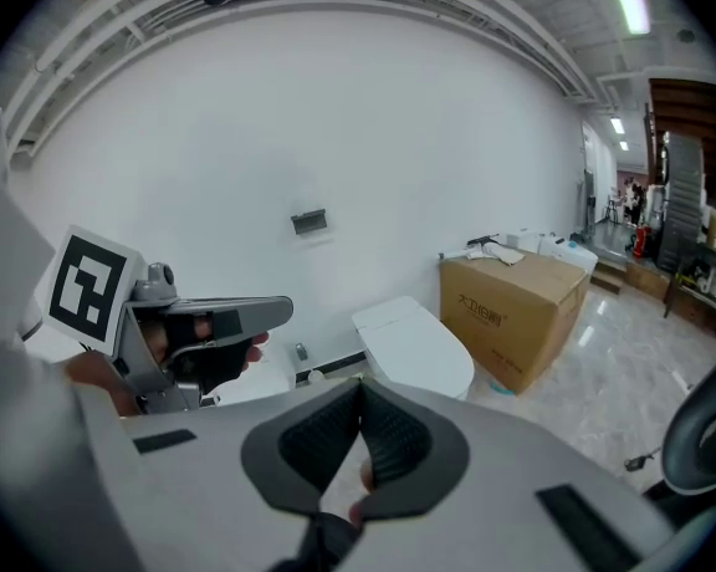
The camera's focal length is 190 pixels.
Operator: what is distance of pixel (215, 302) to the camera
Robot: 5 in.
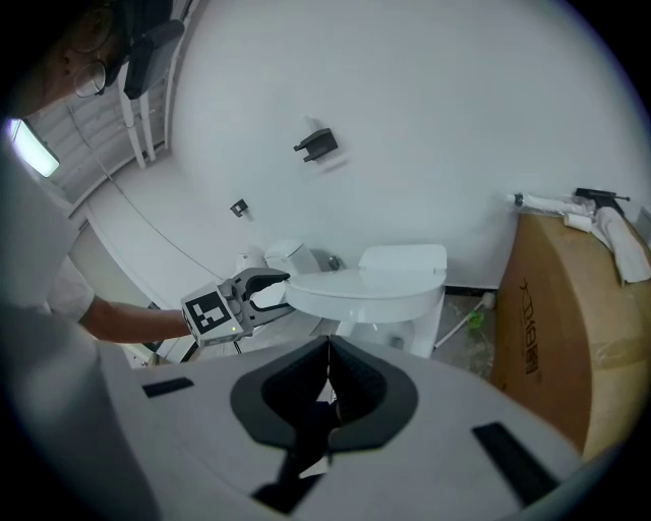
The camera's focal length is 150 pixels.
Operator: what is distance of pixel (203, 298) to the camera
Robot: 7 in.
